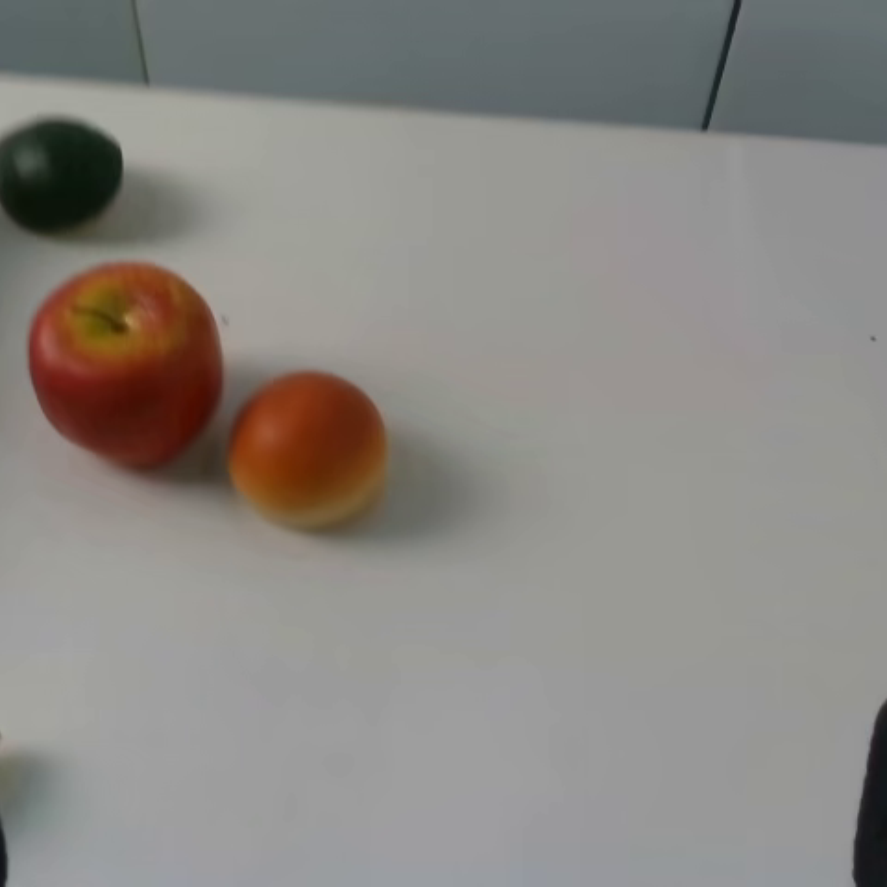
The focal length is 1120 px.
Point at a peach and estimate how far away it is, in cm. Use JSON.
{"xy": [309, 449], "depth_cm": 43.2}
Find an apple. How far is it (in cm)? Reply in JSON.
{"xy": [128, 361], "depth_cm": 43.9}
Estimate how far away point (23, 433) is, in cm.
48.8
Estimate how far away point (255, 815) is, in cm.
39.2
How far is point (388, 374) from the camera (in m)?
0.518
